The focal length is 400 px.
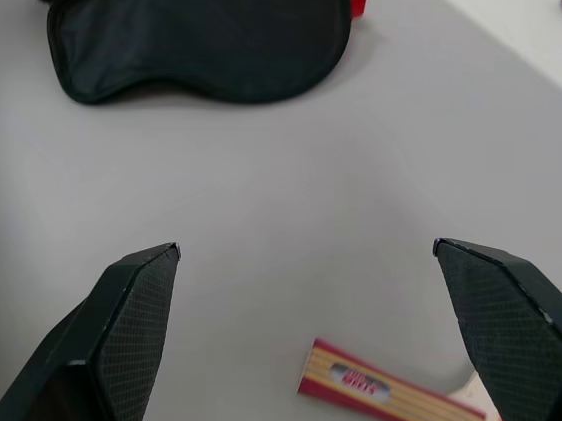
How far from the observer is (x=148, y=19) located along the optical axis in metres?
0.311

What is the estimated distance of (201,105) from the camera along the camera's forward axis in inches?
12.49

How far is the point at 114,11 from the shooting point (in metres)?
0.312

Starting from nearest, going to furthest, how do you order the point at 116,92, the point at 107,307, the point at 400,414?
the point at 107,307 < the point at 400,414 < the point at 116,92

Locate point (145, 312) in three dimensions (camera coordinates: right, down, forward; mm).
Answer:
(-27, 21, 78)

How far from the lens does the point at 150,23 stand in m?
0.310

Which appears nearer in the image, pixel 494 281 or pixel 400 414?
pixel 494 281

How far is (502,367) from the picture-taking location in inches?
3.02

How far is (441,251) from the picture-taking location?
0.352ft

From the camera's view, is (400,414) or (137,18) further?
(137,18)

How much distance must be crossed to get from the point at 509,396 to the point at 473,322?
0.017 metres

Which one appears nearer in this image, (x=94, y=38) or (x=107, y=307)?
(x=107, y=307)

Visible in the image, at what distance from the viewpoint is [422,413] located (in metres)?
0.204

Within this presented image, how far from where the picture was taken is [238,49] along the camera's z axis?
32.1 centimetres

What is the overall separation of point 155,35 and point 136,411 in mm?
302

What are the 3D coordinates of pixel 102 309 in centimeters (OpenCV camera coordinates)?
(-3.1, 1.7, 6.6)

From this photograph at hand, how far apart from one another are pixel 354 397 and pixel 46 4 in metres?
0.410

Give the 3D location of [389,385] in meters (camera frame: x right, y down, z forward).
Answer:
(0.057, 0.093, 0.208)

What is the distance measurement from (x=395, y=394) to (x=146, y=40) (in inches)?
11.75

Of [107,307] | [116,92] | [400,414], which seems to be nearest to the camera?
[107,307]

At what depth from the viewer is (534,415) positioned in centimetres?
6.8

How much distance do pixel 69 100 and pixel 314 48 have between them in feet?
0.673
